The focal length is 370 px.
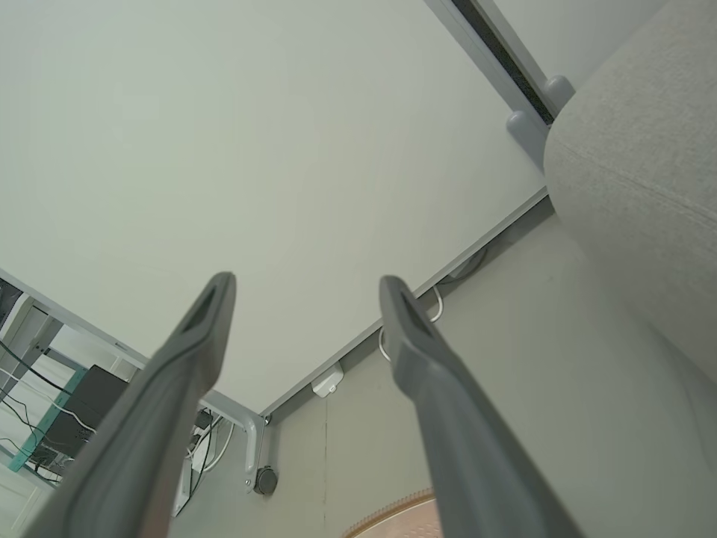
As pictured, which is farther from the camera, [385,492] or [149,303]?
[149,303]

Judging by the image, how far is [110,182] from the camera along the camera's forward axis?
64.9 cm

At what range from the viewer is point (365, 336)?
904 mm

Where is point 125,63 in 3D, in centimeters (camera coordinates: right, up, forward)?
(-39.0, 34.7, 55.6)

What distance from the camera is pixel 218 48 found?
56.6 centimetres

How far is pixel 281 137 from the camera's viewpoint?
0.650m

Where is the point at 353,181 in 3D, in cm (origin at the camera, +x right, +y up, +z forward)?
(-1.2, 16.9, 70.8)

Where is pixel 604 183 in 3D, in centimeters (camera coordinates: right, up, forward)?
(20.3, 7.1, 32.5)

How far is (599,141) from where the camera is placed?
1.104ft

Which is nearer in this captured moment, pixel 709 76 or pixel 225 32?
pixel 709 76

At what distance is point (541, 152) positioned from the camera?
2.381ft

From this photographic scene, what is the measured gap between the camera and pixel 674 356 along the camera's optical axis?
507mm

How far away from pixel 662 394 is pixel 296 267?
0.617 metres

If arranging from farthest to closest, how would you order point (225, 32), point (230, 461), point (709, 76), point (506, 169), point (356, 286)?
point (230, 461)
point (356, 286)
point (506, 169)
point (225, 32)
point (709, 76)

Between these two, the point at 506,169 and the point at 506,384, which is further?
the point at 506,169

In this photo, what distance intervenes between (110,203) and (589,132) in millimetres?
773

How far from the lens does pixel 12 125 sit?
575mm

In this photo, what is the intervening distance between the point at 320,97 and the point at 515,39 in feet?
1.093

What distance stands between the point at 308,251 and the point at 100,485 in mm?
729

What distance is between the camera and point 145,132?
24.15 inches

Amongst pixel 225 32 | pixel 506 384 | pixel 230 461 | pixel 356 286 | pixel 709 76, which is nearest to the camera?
pixel 709 76

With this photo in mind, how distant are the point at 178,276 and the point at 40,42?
0.484 meters

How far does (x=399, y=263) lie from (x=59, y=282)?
2.526 feet
